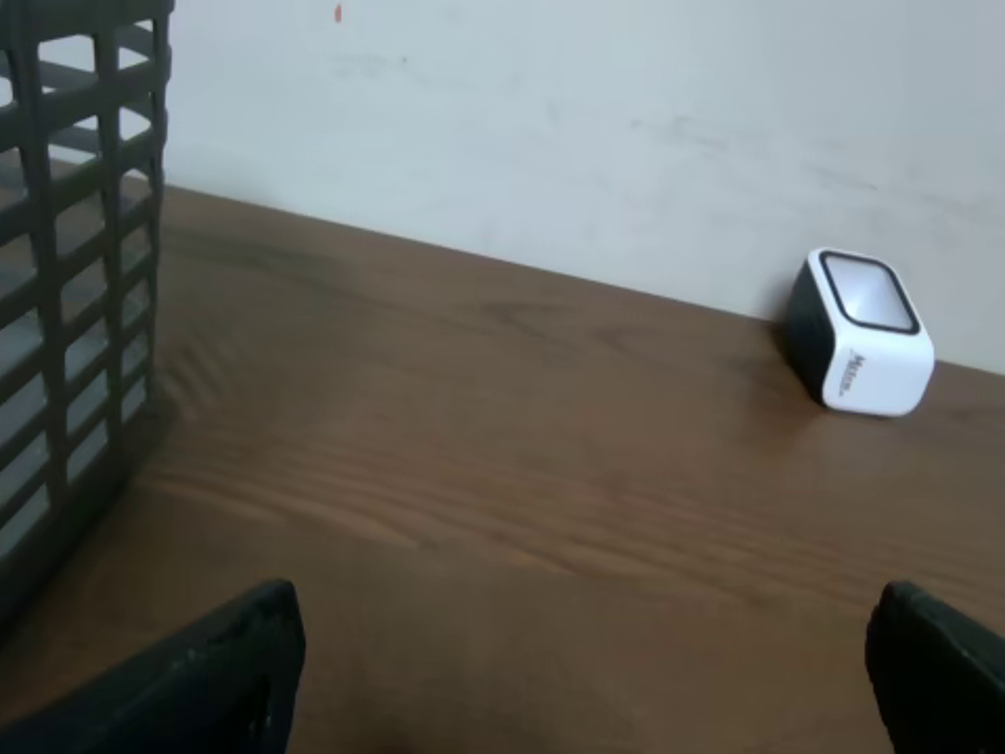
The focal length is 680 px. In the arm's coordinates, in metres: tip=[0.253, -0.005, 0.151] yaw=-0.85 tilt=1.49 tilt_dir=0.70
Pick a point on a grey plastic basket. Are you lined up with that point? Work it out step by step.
Grey plastic basket: at (38, 74)
Spot straight below the gripper: below the image
Offset right in the image ≈ -0.146 m
Offset up in the image ≈ 0.119 m
Image right, in the arm's axes = (cos(yaw), sin(yaw)) = (cos(-0.85), sin(-0.85)) = (0.660, -0.751)
Image up, in the arm's axes = (-sin(yaw), cos(yaw)) = (0.751, 0.660)
Move = offset right × image right + offset up × image up = -0.146 × (0.660, -0.751) + 0.119 × (0.751, 0.660) = (-0.007, 0.188) m
Goal = tip + move = (0.253, -0.005) + (-0.007, 0.188) = (0.246, 0.183) m
Length of the move = √((-0.007)² + 0.188²) = 0.188 m
Lined up (within 0.02 m)? 0.188 ≥ 0.02, so no
